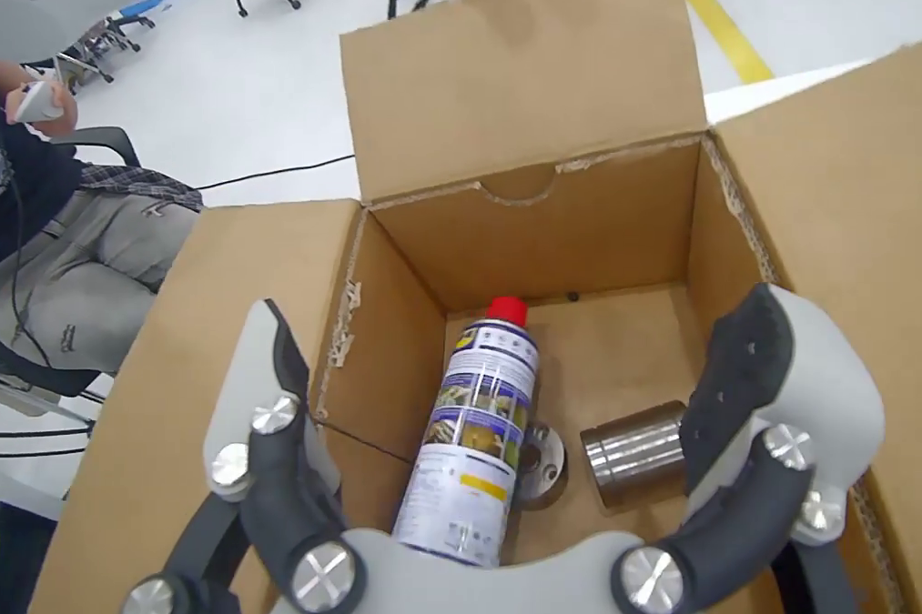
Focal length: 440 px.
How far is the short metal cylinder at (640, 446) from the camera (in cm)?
27.1
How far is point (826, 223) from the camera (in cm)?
18.4
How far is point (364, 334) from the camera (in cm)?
26.9
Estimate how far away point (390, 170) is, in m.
0.292
